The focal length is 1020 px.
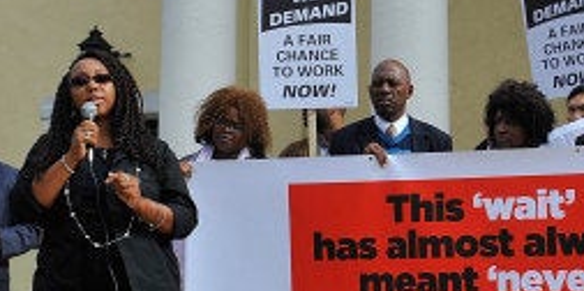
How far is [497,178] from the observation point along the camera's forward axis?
4665 mm

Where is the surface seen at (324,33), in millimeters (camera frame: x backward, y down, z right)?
(-7144, -770, 232)

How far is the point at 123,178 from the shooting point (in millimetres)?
3890

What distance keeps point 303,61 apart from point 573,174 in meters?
3.00

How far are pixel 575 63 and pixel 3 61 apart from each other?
13231 millimetres

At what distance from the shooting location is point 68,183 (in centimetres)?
417

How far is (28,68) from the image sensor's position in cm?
1832

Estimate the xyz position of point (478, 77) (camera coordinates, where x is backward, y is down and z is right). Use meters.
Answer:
(-14.73, -1.00, 2.72)

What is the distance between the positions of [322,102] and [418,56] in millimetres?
4132

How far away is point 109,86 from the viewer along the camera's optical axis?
428cm

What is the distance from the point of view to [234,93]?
5759 mm

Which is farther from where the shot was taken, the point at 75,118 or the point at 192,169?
the point at 192,169

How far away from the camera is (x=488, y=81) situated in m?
14.7

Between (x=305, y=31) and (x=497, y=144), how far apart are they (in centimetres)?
244

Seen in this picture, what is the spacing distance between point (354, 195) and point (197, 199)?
2.69ft

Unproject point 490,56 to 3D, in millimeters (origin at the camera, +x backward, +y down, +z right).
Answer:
(-14722, -1309, 2885)

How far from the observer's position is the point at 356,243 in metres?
4.90

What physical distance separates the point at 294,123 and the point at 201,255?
10.4 metres

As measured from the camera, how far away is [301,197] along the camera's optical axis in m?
5.05
